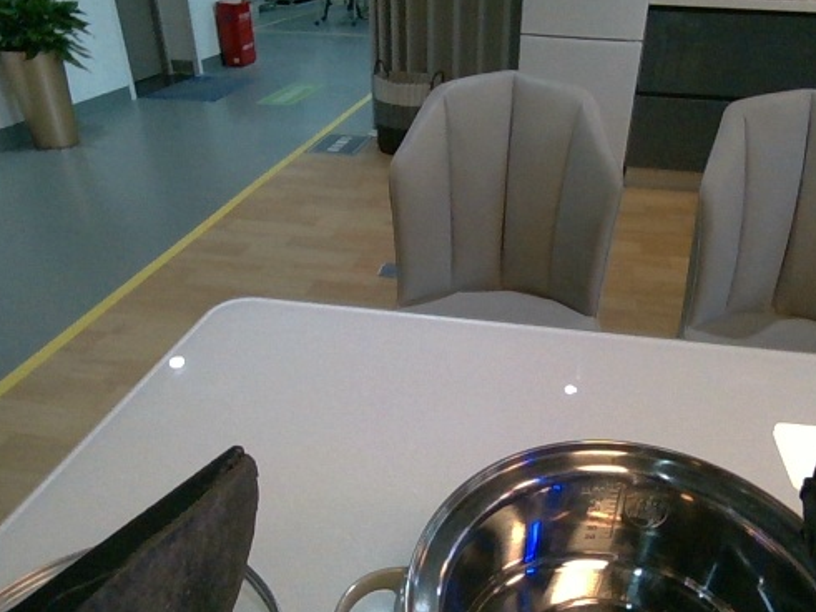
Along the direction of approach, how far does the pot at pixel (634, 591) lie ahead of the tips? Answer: 204 millimeters.
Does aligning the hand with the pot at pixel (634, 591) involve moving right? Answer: Yep.
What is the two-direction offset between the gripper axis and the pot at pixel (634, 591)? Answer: 99 millimeters right, then 282 millimeters down.
